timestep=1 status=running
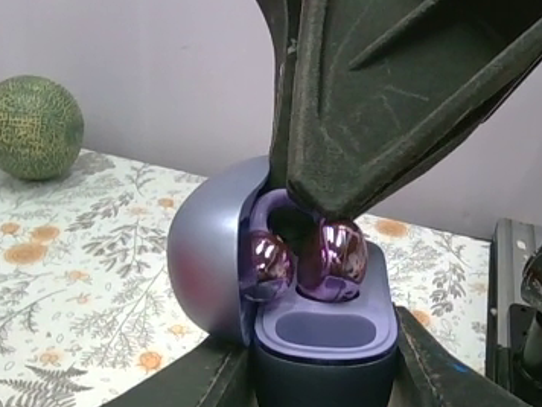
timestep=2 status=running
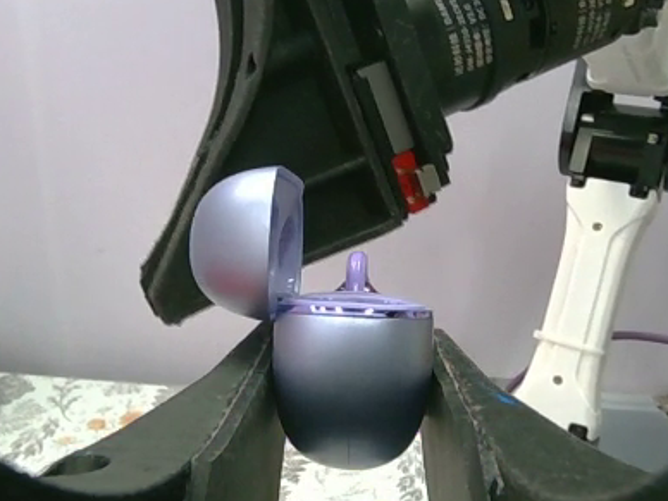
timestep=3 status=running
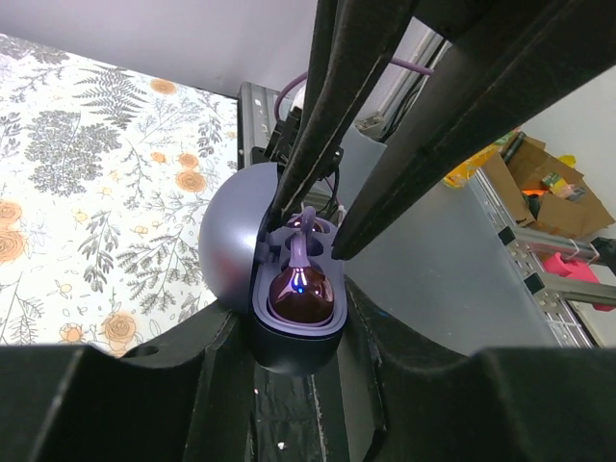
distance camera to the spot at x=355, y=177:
662 millimetres
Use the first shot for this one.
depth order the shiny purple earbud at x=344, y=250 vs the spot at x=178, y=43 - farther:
The spot at x=178, y=43
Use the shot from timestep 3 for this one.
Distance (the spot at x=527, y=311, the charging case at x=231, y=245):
661 millimetres
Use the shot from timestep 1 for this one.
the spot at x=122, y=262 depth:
632 millimetres
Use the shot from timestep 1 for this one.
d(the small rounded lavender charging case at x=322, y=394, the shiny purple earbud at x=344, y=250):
27 millimetres
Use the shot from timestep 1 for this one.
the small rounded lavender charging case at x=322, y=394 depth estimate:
101 millimetres
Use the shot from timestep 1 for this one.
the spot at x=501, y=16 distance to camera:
144 millimetres
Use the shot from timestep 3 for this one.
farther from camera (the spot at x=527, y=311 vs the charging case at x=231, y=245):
The spot at x=527, y=311
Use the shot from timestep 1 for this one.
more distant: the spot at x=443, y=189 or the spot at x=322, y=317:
The spot at x=443, y=189
